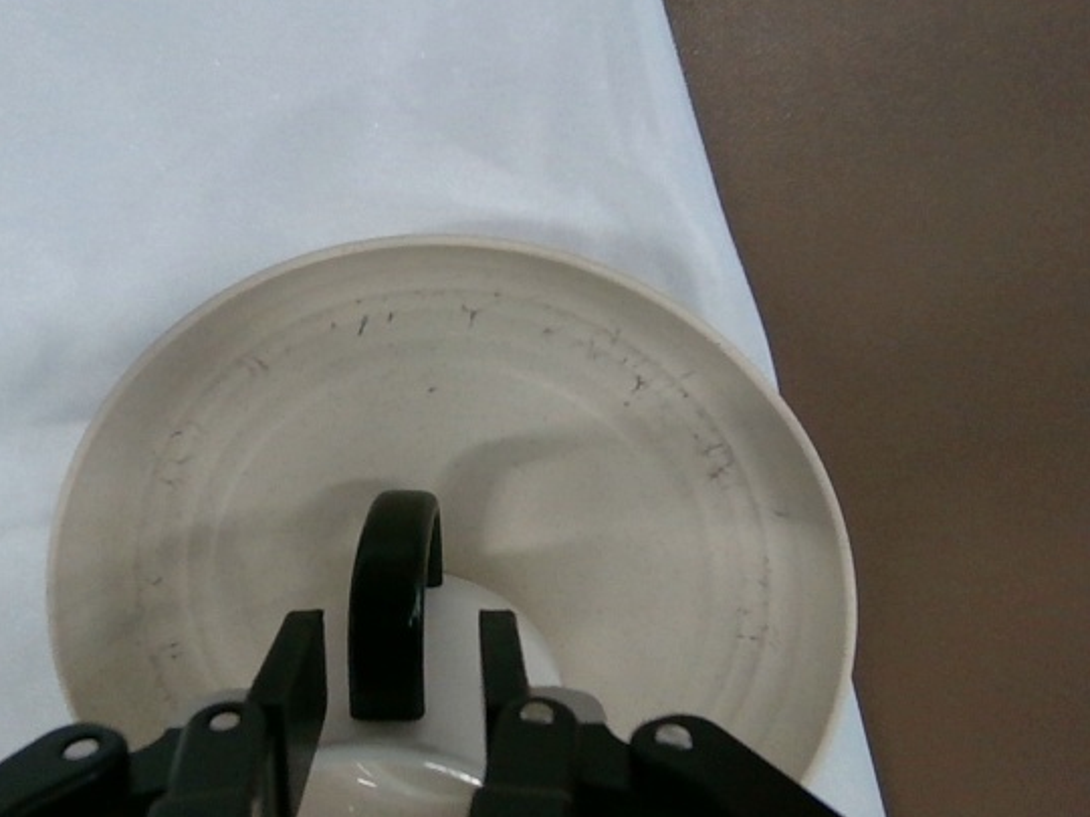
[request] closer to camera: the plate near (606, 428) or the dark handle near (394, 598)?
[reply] dark handle
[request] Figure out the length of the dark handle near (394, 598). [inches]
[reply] 2.2
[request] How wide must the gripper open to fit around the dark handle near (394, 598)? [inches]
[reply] 0.6
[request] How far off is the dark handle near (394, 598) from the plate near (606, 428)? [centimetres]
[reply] 8.8
